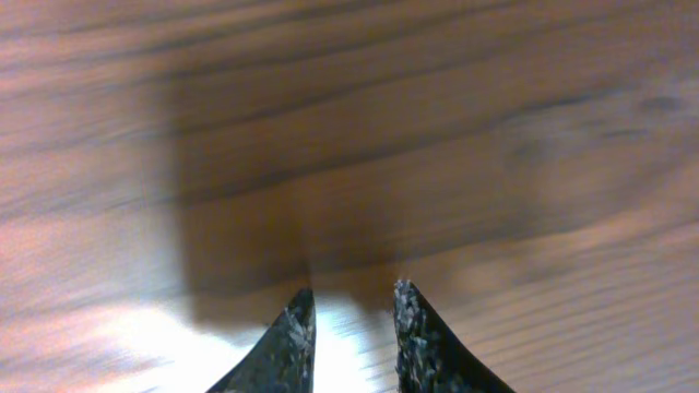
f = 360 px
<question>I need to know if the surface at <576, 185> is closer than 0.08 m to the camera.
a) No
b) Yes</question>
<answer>a</answer>
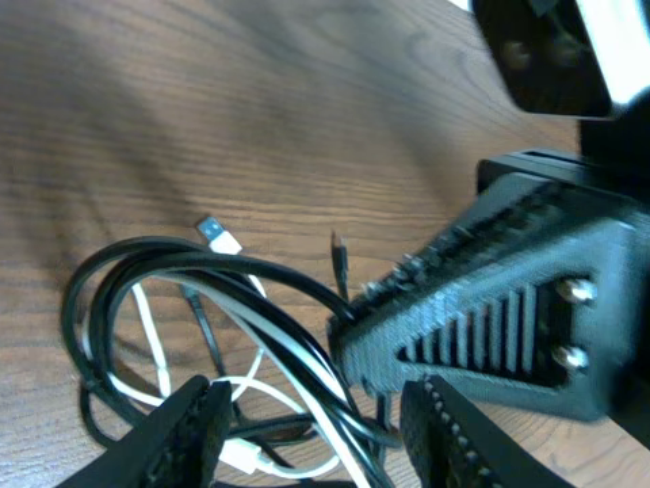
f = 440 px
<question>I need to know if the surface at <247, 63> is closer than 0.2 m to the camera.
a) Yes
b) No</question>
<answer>b</answer>
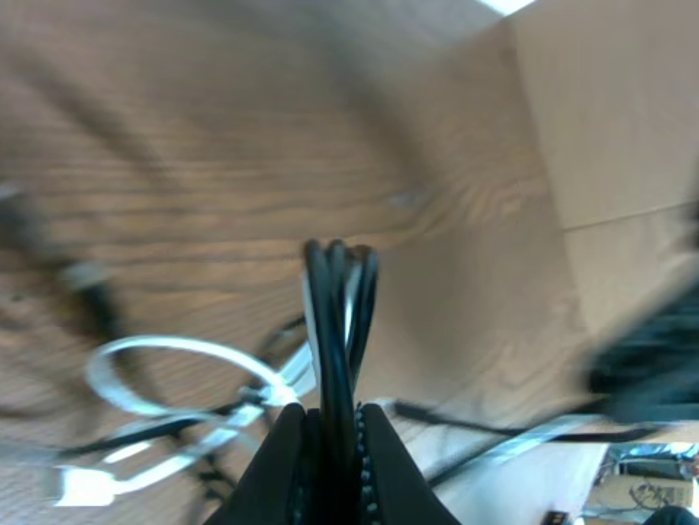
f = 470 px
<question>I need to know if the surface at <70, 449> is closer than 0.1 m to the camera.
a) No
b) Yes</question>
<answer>a</answer>
